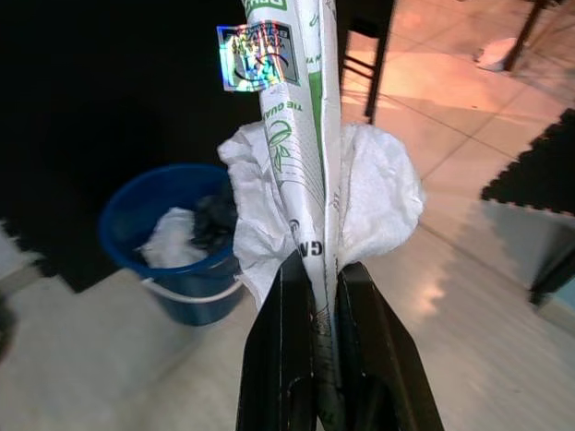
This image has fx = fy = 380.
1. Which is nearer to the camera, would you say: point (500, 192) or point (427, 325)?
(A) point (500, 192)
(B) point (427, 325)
B
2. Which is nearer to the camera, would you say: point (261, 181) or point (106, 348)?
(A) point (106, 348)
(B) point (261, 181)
B
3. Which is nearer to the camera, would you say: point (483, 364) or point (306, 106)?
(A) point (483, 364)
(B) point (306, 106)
B
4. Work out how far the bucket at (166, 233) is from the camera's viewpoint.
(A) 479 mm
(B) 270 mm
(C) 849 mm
C
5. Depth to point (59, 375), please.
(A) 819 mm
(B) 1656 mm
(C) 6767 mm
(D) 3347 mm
A
